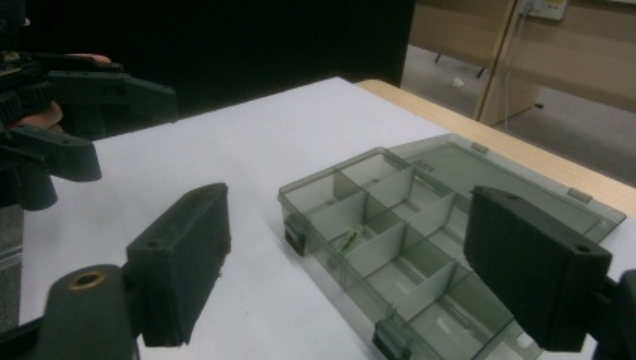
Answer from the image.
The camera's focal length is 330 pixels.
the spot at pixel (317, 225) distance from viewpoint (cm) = 28
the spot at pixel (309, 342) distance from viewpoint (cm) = 23
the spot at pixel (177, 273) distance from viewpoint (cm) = 6
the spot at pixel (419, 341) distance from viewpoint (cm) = 19
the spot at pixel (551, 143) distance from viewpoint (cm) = 171
